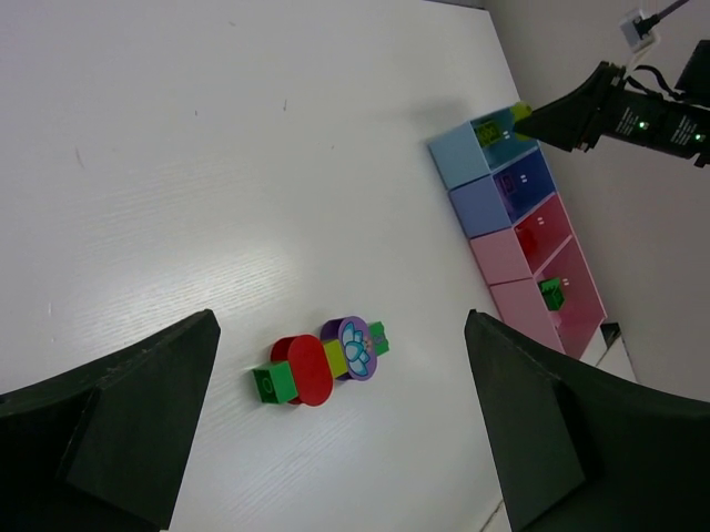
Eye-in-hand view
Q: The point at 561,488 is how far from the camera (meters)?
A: Depth: 0.08m.
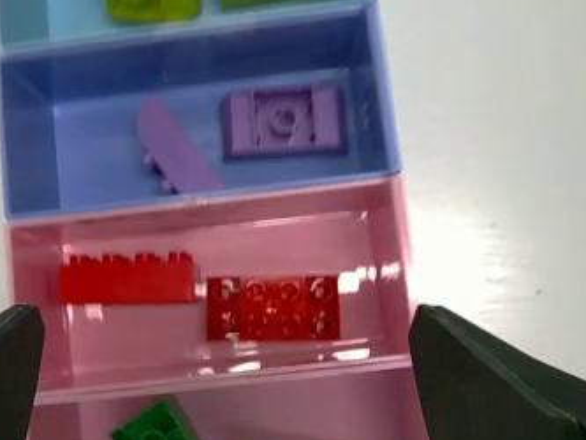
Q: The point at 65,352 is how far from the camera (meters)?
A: Depth: 0.34m.
